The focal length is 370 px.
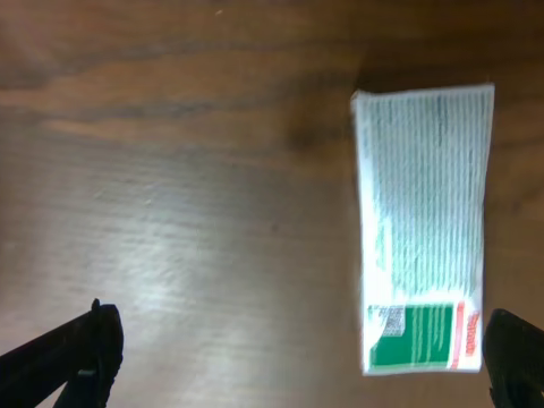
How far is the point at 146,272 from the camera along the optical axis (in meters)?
0.189

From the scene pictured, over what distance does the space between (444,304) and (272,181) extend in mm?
90

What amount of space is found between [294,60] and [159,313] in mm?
141

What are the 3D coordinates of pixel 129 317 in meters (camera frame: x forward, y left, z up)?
(0.197, 0.073, -0.059)

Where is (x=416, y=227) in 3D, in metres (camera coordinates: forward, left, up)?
(0.136, -0.055, -0.009)

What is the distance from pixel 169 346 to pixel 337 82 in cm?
15.8

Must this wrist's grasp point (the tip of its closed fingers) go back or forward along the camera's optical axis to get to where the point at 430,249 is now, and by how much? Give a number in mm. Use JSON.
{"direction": "forward", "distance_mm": 43}

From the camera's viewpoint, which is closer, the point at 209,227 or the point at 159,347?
the point at 209,227

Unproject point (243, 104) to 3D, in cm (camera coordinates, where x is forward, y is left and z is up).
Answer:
(16.2, 1.2, 4.3)

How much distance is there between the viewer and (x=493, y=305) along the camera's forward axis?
17.3 centimetres

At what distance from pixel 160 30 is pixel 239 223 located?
3.56 inches

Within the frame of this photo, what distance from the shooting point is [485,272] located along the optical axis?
0.555 feet

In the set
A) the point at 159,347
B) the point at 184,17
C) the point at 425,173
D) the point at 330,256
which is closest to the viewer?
the point at 425,173

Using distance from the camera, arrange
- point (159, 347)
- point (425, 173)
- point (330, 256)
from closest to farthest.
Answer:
1. point (425, 173)
2. point (330, 256)
3. point (159, 347)

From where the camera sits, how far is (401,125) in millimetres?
128

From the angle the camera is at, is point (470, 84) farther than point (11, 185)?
No

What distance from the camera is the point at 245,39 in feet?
0.507

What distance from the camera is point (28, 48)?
0.545 ft

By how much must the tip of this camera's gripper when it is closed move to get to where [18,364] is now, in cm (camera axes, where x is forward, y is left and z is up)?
(-2.7, 5.1, 0.7)

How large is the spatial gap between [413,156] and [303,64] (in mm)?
62

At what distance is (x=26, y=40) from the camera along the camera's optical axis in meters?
0.165

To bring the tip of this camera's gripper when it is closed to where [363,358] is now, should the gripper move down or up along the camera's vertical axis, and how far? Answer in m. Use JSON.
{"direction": "down", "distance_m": 0.034}

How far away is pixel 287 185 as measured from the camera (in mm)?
169

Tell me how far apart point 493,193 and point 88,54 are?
18.9cm

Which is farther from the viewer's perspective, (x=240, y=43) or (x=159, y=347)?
(x=159, y=347)

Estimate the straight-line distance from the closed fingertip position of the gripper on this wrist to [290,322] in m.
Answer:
0.097

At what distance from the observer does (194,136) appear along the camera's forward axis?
0.550 ft
